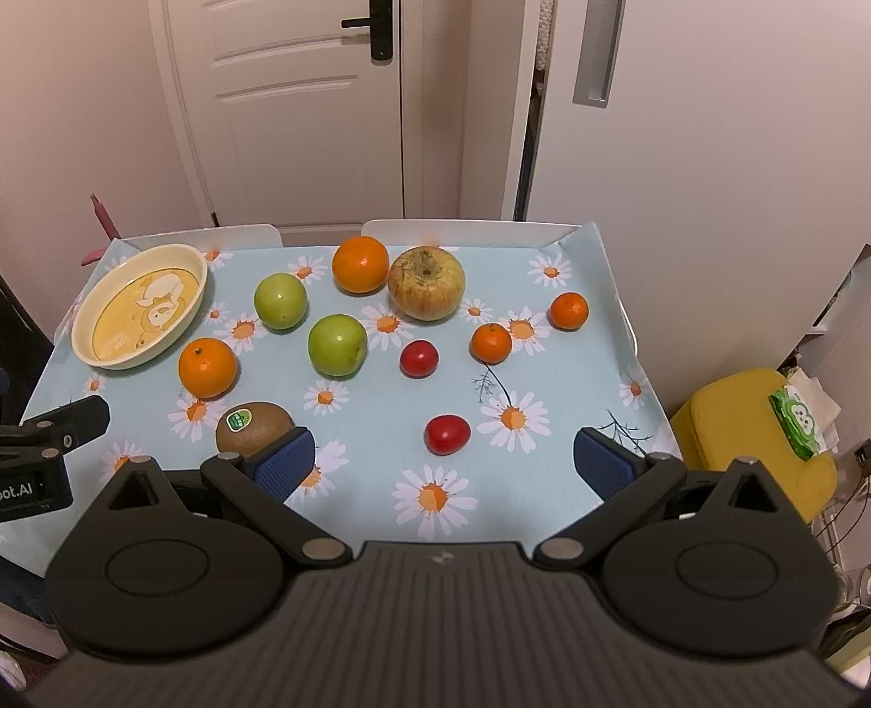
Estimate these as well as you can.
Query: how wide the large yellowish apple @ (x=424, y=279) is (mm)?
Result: about 73 millimetres
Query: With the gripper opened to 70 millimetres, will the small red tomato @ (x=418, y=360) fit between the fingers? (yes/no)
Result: yes
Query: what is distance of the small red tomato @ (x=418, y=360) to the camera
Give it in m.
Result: about 0.347 metres
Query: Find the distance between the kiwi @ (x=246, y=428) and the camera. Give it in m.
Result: about 0.278 metres
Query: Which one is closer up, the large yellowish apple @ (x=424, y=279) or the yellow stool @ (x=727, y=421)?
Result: the large yellowish apple
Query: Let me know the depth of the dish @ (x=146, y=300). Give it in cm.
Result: about 40.9 centimetres
